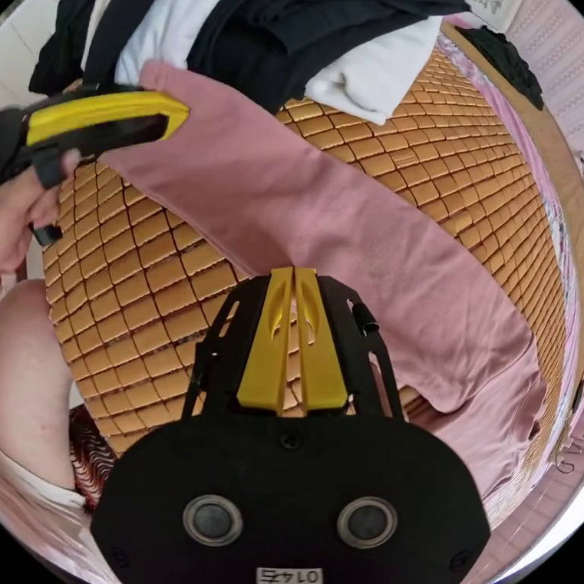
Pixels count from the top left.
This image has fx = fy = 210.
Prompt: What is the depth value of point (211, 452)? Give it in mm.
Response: Around 44 millimetres.

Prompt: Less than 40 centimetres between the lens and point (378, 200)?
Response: Yes.

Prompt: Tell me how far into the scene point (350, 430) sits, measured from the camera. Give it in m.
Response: The camera is 0.049 metres from point (350, 430).

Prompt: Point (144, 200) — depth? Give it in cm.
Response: Somewhere near 16.8 centimetres.

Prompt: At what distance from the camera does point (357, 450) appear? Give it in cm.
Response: I'd say 4.5 centimetres.

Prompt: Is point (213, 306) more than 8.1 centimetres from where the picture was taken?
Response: Yes.

